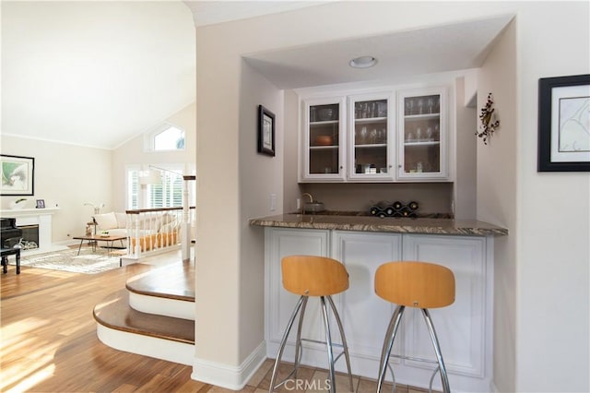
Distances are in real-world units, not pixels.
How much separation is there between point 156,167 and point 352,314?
717cm

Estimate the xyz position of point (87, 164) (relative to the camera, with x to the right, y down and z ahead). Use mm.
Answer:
(-5315, -813, 7691)

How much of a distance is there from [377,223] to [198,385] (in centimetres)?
163

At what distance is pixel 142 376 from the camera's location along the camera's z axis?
6.95 feet

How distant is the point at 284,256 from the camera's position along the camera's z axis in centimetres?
232

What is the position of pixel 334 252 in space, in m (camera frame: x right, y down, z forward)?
(0.28, 0.40, 2.18)

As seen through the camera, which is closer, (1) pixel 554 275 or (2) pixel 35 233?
(1) pixel 554 275

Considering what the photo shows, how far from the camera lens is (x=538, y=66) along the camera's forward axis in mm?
1507

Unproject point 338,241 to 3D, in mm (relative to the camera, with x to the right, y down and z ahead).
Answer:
(316, 322, 2168)

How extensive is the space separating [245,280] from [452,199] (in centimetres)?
239

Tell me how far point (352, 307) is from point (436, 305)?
72cm

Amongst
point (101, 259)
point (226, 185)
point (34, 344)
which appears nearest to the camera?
point (226, 185)

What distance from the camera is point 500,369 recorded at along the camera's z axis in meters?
1.75

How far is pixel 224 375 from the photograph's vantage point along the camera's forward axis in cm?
205

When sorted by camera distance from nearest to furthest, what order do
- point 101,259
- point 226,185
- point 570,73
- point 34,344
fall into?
point 570,73 → point 226,185 → point 34,344 → point 101,259

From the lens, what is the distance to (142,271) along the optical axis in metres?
4.70

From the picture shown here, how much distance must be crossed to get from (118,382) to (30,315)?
188 cm

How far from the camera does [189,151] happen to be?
7543mm

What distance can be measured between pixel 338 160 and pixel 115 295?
2.83 m

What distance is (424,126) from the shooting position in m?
3.10

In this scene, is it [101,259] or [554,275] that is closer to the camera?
[554,275]

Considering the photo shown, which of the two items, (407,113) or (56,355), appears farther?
(407,113)

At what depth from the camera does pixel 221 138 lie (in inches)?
81.1
